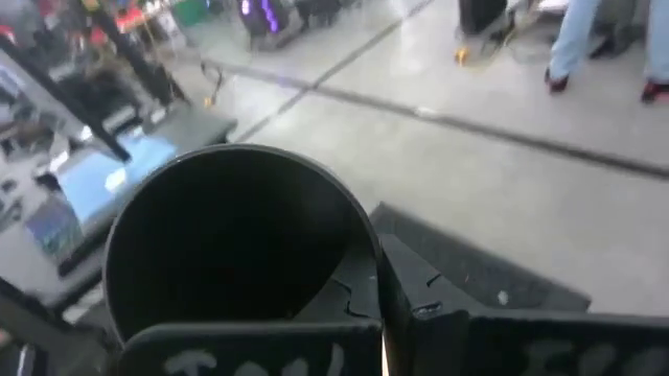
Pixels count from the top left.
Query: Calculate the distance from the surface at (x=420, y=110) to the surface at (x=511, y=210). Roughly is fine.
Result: The surface at (x=420, y=110) and the surface at (x=511, y=210) are 109 cm apart.
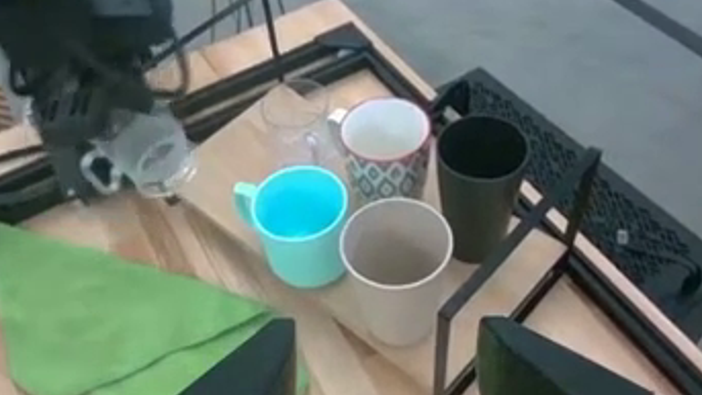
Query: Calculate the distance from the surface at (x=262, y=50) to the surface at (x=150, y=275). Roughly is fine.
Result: The surface at (x=262, y=50) and the surface at (x=150, y=275) are 40 cm apart.
